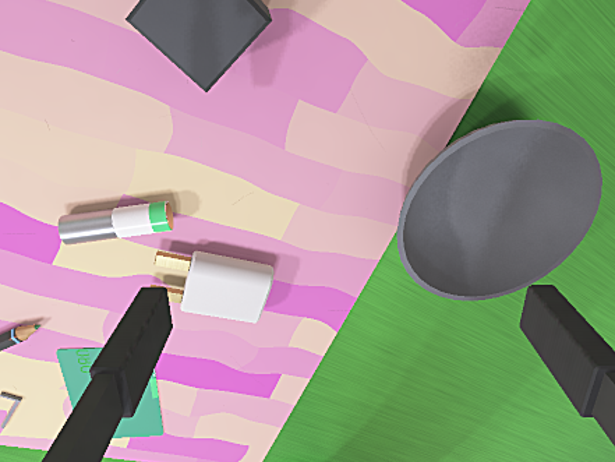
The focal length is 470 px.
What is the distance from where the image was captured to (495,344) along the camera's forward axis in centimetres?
31.6

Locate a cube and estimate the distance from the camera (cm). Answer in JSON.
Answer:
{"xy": [201, 23], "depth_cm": 15.9}

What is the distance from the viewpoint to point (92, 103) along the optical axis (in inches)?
7.93

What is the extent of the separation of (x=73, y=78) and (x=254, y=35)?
0.278 feet

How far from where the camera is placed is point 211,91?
0.671 ft

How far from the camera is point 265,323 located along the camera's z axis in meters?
0.279

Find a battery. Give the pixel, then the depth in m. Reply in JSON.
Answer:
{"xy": [116, 222], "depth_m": 0.217}

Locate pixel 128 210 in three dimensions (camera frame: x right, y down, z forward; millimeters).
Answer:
(-83, -10, 220)

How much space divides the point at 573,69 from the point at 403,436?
276mm

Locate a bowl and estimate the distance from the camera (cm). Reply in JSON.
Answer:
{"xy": [498, 210], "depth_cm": 25.0}

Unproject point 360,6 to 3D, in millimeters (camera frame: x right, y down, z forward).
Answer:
(21, -91, 194)

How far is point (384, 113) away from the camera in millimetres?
219

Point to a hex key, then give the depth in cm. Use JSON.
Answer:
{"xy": [13, 408], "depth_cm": 28.8}

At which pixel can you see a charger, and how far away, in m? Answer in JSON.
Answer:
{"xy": [219, 285], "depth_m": 0.240}

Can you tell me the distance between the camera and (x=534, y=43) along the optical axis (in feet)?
0.698

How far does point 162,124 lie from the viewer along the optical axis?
21.0 cm

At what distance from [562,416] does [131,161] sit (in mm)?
369

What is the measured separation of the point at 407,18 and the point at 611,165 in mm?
141

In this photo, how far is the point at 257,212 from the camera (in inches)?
9.40
